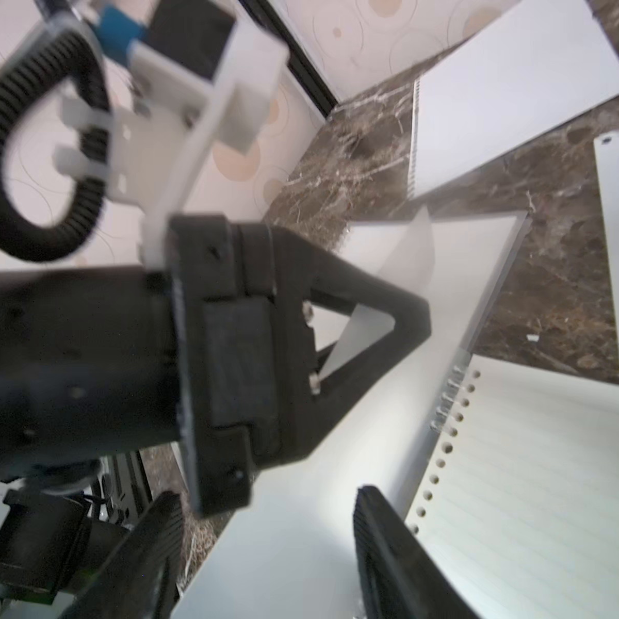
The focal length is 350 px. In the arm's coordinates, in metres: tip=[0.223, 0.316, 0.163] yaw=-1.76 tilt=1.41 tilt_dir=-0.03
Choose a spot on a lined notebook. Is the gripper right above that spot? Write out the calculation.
Lined notebook: at (587, 506)
Spot straight below the gripper: (490, 610)
Gap right in the picture ≈ 0.058 m
Gap up in the picture ≈ 0.027 m
Picture right, in the arm's axes = (cos(yaw), sin(yaw)) = (cos(-1.76), sin(-1.76)) = (-0.188, -0.982)
Picture up, in the arm's axes = (-sin(yaw), cos(yaw)) = (0.982, -0.188)
Move = gap right · picture right + gap up · picture up = 0.058 · (-0.188, -0.982) + 0.027 · (0.982, -0.188) = (0.016, -0.062) m
New position = tip + move = (0.223, 0.316) + (0.016, -0.062) = (0.239, 0.254) m
Distance to move = √(0.016² + (-0.062)²) = 0.064 m
Lined up (within 0.02 m)? 0.064 ≥ 0.02, so no
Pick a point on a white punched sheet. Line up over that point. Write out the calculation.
White punched sheet: at (539, 67)
Spot straight below the gripper: (490, 610)
Gap right in the picture ≈ 0.224 m
Gap up in the picture ≈ 0.360 m
Picture right, in the arm's axes = (cos(yaw), sin(yaw)) = (cos(-1.76), sin(-1.76)) = (-0.188, -0.982)
Picture up, in the arm's axes = (-sin(yaw), cos(yaw)) = (0.982, -0.188)
Move = gap right · picture right + gap up · picture up = 0.224 · (-0.188, -0.982) + 0.360 · (0.982, -0.188) = (0.311, -0.288) m
New position = tip + move = (0.223, 0.316) + (0.311, -0.288) = (0.534, 0.028) m
Distance to move = √(0.311² + (-0.288)²) = 0.424 m
Lined up before moving (within 0.02 m)? 0.424 ≥ 0.02, so no
